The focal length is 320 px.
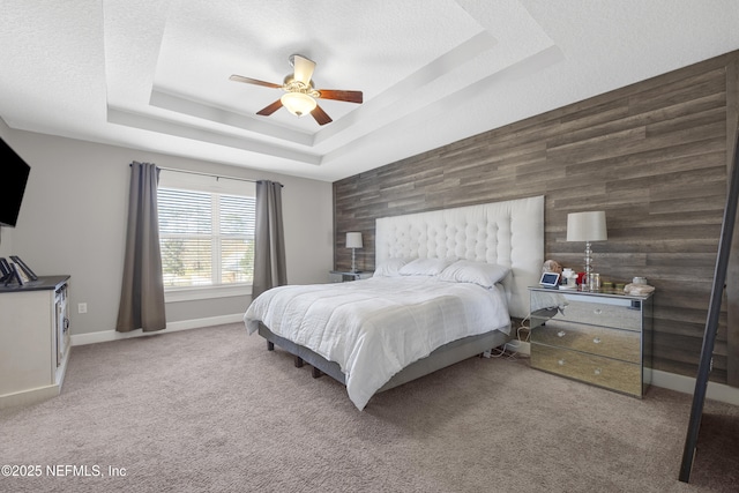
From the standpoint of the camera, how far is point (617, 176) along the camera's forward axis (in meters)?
2.73

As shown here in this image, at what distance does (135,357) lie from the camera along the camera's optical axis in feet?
10.9

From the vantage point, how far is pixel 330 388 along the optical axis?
250 centimetres

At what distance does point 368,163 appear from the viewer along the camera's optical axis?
4938mm

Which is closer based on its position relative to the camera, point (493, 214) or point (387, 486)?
point (387, 486)

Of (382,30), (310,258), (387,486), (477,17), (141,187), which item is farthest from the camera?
(310,258)

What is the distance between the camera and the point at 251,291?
507 cm

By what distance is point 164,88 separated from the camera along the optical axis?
3.19 m

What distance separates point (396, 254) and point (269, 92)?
2692mm

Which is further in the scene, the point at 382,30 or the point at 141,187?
the point at 141,187

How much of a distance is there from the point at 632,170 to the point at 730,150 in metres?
0.55

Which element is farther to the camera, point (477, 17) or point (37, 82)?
point (37, 82)

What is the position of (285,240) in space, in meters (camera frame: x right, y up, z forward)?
(-1.44, 0.10, 5.48)

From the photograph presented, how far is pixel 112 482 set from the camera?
59.5 inches

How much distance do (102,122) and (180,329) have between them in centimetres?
267

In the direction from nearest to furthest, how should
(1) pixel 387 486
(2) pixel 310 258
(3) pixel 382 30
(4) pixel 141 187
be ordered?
1. (1) pixel 387 486
2. (3) pixel 382 30
3. (4) pixel 141 187
4. (2) pixel 310 258

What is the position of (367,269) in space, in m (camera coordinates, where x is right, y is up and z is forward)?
(-0.03, -0.40, 5.48)

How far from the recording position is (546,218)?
10.5 feet

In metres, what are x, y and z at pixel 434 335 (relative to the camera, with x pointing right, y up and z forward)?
(0.49, -0.67, 2.41)

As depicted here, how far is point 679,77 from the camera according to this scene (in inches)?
95.7

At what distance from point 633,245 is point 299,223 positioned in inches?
180

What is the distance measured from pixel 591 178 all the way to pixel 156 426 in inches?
152

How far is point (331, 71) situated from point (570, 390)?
332 cm
